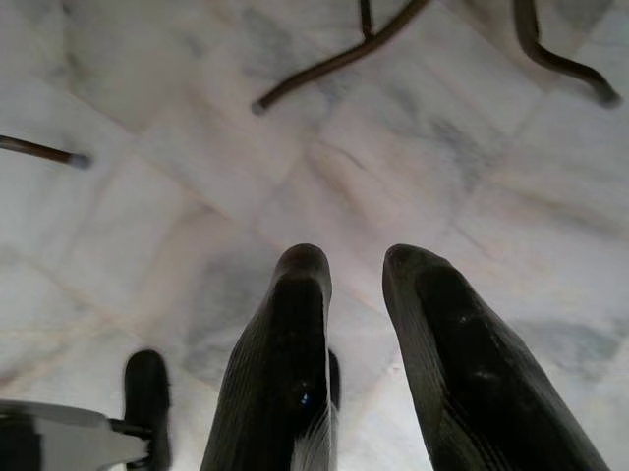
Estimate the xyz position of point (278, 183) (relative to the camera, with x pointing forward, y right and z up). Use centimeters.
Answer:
(71.9, -6.5, 8.4)

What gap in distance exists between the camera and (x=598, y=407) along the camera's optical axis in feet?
2.055

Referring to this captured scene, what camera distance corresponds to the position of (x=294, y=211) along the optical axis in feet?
2.301

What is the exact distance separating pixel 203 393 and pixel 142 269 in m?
0.240

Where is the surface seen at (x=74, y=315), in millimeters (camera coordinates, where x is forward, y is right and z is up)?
(682, -419, -151)

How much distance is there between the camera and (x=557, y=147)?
2.446ft

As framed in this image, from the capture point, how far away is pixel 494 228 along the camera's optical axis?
0.682 metres

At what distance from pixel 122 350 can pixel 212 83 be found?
1.815ft

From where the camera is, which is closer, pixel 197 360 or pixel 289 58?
pixel 197 360

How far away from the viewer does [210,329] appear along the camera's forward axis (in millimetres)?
664

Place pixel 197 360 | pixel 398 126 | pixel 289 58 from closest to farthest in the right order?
pixel 197 360 → pixel 398 126 → pixel 289 58

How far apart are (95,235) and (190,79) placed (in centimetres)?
37.9

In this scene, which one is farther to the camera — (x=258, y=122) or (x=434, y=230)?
(x=258, y=122)

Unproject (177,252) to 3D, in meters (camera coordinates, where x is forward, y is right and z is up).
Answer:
(0.697, -0.243, -0.042)

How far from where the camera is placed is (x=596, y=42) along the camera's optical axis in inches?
32.68

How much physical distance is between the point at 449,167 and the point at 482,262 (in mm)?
178

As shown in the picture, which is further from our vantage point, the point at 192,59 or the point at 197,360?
the point at 192,59

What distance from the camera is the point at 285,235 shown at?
2.272 ft

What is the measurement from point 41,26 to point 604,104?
1215 millimetres

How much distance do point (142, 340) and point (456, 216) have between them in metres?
0.580

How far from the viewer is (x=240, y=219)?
706mm

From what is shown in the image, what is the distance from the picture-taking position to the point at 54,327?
2.229 feet

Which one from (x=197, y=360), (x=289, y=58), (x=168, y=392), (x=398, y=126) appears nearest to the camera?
(x=168, y=392)
